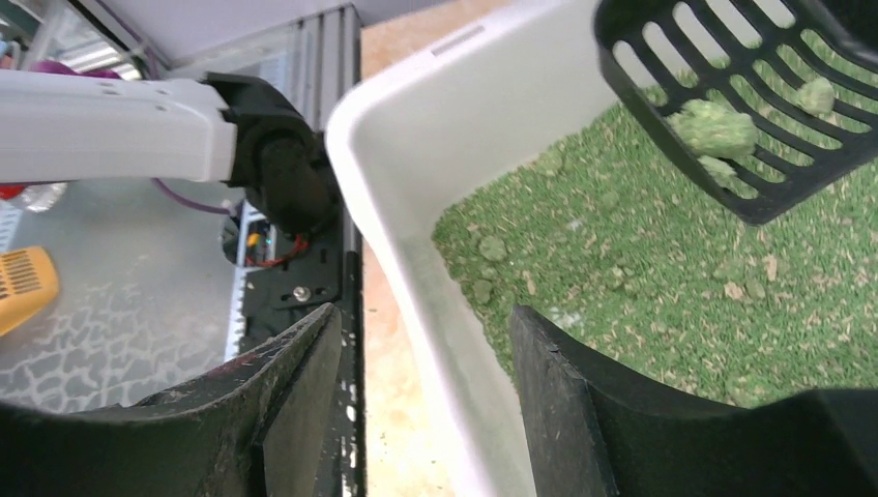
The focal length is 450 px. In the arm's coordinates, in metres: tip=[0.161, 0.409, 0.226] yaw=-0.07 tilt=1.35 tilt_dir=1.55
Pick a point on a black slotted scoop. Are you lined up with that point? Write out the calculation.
Black slotted scoop: at (806, 180)
Where the gripper would land, going straight down: (483, 384)
Gap right in the picture ≈ 0.141 m
Gap up in the picture ≈ 0.051 m
Picture right, in the arm's axes = (cos(yaw), sin(yaw)) = (cos(-0.07), sin(-0.07)) = (0.998, -0.070)
Picture up, in the arm's axes = (-sin(yaw), cos(yaw)) = (0.070, 0.998)
Move = gap right · picture right + gap up · picture up = 0.141 · (0.998, -0.070) + 0.051 · (0.070, 0.998) = (0.144, 0.041) m
Target = tip + move = (0.161, 0.409) + (0.144, 0.041) = (0.305, 0.450) m
Length of the move = √(0.144² + 0.041²) = 0.150 m
Lined up (within 0.02 m)? 0.150 ≥ 0.02, so no
